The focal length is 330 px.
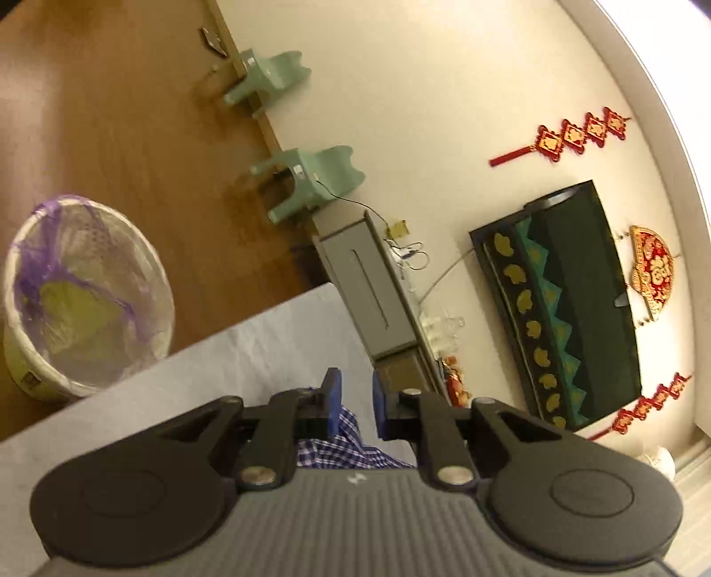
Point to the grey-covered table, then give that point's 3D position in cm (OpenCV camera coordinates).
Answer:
[222,369], at (-11.5, 5.6, 26.6)

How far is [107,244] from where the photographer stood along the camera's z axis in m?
0.380

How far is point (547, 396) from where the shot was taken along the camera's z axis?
161.8 cm

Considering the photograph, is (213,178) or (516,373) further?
(516,373)

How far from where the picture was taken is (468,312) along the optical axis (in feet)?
5.615

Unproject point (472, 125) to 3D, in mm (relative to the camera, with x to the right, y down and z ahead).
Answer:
(624, -963, 1531)

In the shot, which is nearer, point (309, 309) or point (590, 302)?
point (309, 309)

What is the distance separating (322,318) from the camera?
496 millimetres

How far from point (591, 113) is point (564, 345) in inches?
55.07

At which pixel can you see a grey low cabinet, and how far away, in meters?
(369, 289), 1.473 meters

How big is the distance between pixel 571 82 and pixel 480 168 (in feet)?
3.005

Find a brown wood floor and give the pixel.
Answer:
(111, 111)

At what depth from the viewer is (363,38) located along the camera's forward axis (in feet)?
5.061

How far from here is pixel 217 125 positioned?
1.417m

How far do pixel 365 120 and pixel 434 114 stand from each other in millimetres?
382

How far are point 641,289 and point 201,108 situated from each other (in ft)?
8.769

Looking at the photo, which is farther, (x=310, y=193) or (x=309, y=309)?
(x=310, y=193)

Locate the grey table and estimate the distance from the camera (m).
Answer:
[178, 391], 0.211 m

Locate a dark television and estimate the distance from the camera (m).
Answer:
[569,302], 1.504 m

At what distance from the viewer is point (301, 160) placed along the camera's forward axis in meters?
1.472

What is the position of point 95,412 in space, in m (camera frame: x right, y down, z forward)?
(-0.149, 0.062, 0.138)

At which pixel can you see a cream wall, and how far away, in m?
(422, 111), 1.568 m

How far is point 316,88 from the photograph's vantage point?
1659mm
